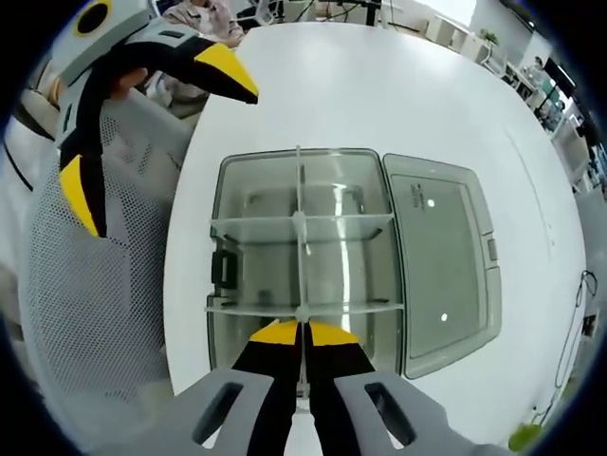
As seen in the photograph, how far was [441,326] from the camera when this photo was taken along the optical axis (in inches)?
4.20

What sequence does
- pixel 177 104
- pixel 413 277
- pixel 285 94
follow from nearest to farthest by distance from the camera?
pixel 413 277 → pixel 285 94 → pixel 177 104

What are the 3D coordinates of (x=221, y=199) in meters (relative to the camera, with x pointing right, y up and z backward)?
(-0.057, 0.023, -0.127)

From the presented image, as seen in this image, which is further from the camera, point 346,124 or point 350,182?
point 346,124

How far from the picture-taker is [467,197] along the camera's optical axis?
0.451ft

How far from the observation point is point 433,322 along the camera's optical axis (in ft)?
0.354

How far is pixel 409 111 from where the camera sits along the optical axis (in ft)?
0.673

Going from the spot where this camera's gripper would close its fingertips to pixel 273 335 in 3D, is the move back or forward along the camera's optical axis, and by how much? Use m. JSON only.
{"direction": "back", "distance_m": 0.041}

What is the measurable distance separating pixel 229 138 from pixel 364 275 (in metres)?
0.199

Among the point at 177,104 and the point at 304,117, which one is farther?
the point at 177,104

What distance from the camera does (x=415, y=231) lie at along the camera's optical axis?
129 millimetres

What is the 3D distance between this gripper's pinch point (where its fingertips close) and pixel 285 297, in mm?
31

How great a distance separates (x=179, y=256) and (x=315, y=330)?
144 mm

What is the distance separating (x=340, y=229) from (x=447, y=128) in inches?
9.19

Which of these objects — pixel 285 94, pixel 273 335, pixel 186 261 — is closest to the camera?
pixel 273 335

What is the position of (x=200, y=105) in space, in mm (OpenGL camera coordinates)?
(-503, 611, -734)

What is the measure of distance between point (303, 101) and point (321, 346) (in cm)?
25.3

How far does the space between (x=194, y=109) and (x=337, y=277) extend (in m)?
1.037

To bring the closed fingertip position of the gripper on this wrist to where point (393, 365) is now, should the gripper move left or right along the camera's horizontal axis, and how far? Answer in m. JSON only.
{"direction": "right", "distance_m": 0.053}

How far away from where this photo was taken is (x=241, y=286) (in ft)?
0.494

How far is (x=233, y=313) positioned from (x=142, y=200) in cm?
18.3

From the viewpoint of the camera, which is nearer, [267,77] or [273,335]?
[273,335]

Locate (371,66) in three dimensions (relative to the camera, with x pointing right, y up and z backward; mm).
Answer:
(116, 289, -245)

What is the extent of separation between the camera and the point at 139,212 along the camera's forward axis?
6.71 inches

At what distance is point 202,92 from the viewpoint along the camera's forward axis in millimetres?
665

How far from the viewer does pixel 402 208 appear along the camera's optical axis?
133 mm

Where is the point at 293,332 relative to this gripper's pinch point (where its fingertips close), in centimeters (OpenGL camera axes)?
(-0.9, 1.3, 3.8)
